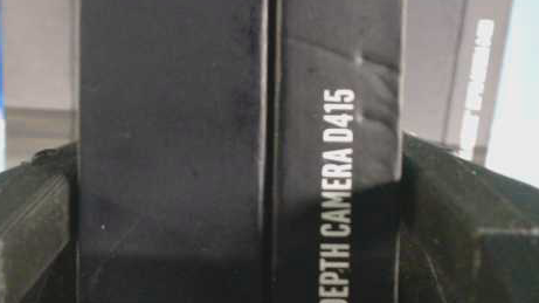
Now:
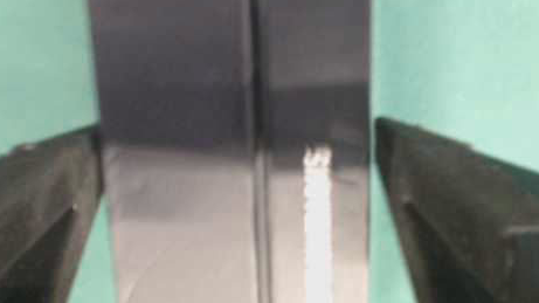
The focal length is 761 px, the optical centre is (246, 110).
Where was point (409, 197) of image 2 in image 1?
on the gripper
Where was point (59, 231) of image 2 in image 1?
on the gripper
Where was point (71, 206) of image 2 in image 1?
on the gripper
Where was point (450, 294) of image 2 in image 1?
on the gripper
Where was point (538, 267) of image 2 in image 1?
on the gripper
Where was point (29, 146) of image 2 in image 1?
on the gripper
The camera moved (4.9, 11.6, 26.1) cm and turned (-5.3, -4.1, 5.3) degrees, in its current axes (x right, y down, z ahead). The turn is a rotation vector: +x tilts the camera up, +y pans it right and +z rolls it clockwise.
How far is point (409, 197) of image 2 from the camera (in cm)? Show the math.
Match in image 1: it moves with the camera, so can't triangulate
Depth ≈ 13.8 cm
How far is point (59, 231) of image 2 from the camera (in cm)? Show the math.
Match in image 1: it moves with the camera, so can't triangulate
Depth ≈ 13.5 cm
